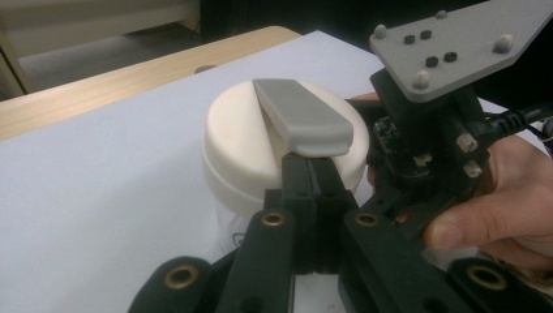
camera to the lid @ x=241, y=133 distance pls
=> Approx. 12.5 cm.
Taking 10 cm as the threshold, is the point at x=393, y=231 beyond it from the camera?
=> No.
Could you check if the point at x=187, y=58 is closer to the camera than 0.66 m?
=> Yes.
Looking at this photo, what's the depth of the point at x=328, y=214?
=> Approx. 7.9 cm.
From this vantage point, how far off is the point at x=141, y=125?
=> Approx. 29.2 cm.
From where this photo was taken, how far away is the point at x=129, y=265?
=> Approx. 19.2 cm.
